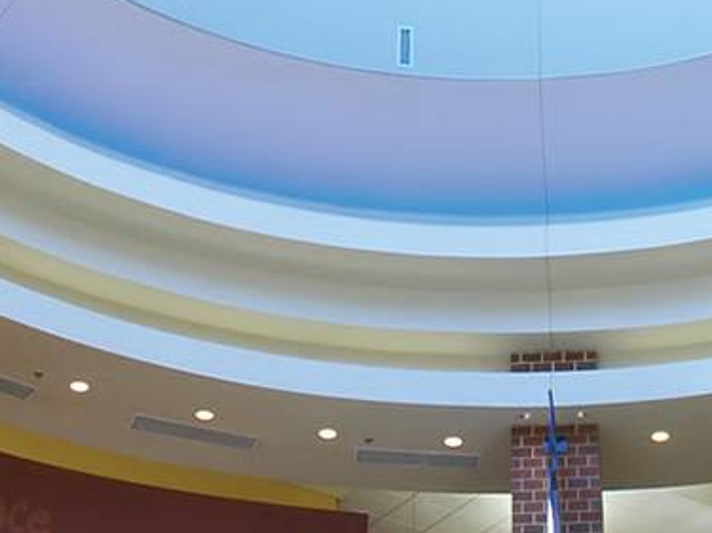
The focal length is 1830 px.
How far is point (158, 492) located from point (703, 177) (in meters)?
7.29

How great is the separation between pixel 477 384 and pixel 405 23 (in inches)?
165

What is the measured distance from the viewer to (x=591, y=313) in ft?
67.8

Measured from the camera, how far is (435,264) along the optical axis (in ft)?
67.4

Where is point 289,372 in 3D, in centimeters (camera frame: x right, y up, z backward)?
(-67, -112, -1956)

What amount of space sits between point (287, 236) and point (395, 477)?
10.9 feet

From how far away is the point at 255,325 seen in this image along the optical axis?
20.7m

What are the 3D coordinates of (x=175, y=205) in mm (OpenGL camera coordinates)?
(-1907, 659, -19859)

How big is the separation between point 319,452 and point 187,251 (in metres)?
2.77

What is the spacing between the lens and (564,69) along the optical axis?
20519 millimetres

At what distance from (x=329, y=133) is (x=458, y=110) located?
4.90 feet

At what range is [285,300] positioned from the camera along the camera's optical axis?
20.9 m

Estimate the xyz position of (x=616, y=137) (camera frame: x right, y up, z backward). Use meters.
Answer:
(3.00, 1.48, -20.77)

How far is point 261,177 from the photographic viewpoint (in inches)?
832

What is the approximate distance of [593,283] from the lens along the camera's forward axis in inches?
816

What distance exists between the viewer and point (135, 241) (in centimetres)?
2042

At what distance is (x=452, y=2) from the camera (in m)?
20.9
